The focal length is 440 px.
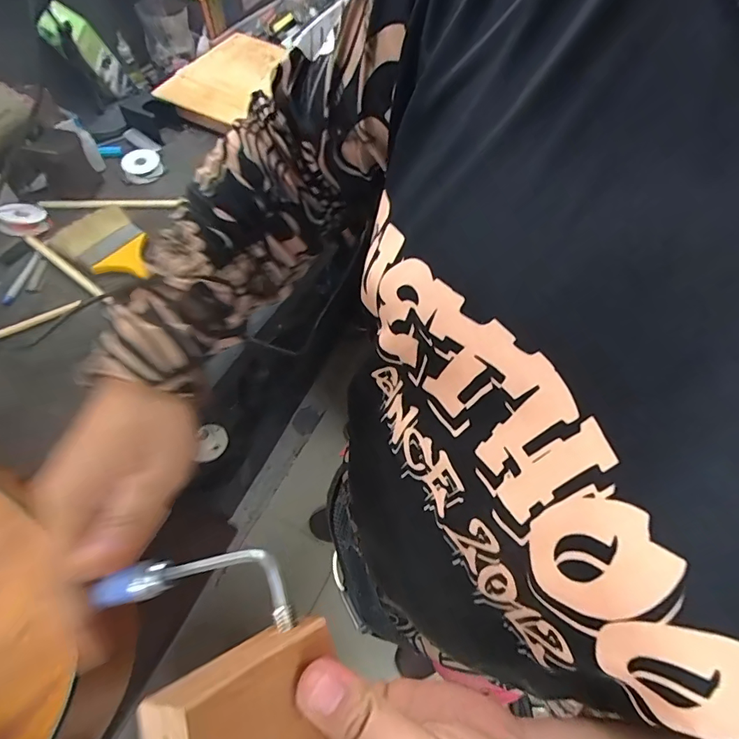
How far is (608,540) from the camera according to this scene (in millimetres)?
158

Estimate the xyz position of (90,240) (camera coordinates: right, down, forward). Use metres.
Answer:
(-0.430, -0.198, 0.675)

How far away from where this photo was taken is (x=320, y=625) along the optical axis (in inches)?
7.22

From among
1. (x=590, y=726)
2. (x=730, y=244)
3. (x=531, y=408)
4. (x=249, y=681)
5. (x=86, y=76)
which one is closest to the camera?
(x=730, y=244)

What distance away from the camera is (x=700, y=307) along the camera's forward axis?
0.427 ft

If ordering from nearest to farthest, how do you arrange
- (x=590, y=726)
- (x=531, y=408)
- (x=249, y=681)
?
(x=249, y=681) < (x=531, y=408) < (x=590, y=726)

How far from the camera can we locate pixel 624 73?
5.35 inches

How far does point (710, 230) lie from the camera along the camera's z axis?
126 mm

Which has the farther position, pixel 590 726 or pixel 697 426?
pixel 590 726

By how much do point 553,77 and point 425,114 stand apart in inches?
2.47

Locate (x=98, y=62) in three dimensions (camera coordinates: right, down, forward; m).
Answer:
(-0.505, -0.571, 0.813)

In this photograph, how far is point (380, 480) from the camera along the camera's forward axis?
36.8 cm

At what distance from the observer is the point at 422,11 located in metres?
0.191

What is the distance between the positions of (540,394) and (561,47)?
0.404 feet

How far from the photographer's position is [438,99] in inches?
7.36

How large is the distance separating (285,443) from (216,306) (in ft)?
3.520

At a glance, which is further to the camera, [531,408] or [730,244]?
[531,408]

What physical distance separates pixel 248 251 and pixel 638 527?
0.263m

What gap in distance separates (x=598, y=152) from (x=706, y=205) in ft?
0.120

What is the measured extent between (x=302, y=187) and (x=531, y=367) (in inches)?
8.73

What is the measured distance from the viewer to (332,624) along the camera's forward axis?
98.7 cm

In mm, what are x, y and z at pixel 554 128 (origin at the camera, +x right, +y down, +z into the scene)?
(63, -82, 151)

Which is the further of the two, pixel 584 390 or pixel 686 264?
pixel 584 390
